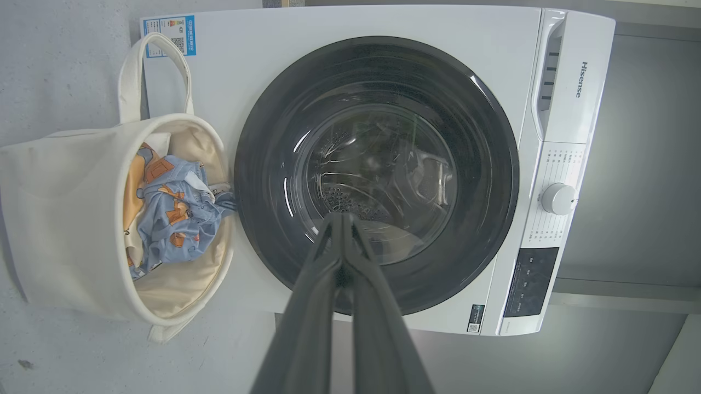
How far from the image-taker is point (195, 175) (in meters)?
0.40

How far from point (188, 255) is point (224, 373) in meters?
0.74

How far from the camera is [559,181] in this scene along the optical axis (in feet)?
1.52

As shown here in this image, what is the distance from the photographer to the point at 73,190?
0.31m

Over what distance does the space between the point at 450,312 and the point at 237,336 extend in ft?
2.72

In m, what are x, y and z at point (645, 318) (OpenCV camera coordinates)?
(1.307, 0.568, 1.103)

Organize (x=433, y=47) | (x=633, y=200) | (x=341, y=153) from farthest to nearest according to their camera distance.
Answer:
(x=633, y=200) → (x=341, y=153) → (x=433, y=47)

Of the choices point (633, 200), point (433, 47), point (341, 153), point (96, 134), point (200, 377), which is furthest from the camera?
point (633, 200)

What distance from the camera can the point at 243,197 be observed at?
0.49 m

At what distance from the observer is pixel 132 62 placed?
341 mm

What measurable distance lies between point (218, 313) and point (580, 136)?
1.04 metres

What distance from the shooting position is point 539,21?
403 millimetres

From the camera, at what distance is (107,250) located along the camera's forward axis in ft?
0.98

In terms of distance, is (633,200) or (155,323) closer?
(155,323)

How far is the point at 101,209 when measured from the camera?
11.64 inches

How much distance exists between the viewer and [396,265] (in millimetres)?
513

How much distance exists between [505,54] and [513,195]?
0.743 ft

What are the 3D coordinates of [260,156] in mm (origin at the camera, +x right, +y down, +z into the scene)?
(-158, -60, 479)

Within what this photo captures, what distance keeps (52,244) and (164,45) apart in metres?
0.31

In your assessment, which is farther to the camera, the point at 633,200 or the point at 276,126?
the point at 633,200

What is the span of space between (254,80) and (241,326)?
94.6 cm

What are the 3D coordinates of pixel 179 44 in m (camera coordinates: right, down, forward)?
(-0.312, -0.268, 0.481)
